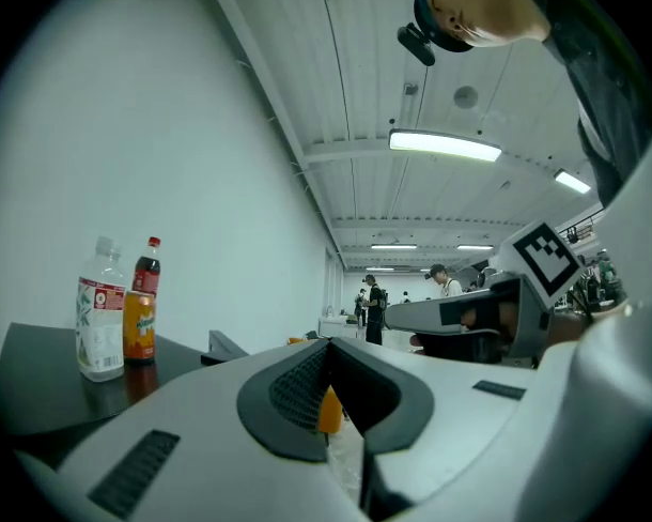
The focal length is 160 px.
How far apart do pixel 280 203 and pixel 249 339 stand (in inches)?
50.49

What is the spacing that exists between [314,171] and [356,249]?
2810 millimetres

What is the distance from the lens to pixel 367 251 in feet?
14.187

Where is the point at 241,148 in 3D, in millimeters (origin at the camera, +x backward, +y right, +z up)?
(-925, -602, 798)

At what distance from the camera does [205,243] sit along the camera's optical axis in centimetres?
74.2

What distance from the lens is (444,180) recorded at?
75.79 inches

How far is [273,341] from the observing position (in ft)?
4.545

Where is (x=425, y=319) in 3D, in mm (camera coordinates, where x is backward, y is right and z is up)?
(-132, 94, -55)

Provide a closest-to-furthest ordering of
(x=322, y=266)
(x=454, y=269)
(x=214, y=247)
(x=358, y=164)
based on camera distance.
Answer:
(x=214, y=247)
(x=358, y=164)
(x=322, y=266)
(x=454, y=269)

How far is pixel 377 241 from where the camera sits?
13.565ft

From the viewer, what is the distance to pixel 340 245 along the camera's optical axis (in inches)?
175.16

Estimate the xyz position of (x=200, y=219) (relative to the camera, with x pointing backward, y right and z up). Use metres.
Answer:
(-0.697, -0.649, 0.212)

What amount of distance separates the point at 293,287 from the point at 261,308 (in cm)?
66.6

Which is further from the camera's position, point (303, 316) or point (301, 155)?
point (303, 316)

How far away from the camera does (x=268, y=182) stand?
4.358ft

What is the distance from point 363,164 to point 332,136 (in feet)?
1.880

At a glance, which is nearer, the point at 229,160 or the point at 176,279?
the point at 176,279

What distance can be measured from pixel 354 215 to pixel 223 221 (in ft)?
8.925

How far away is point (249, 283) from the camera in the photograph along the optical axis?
43.89 inches

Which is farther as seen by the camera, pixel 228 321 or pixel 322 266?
pixel 322 266

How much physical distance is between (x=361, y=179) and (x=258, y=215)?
1662mm

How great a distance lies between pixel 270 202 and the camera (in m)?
1.390

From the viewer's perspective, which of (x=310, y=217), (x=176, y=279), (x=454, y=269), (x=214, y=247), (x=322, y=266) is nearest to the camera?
(x=176, y=279)
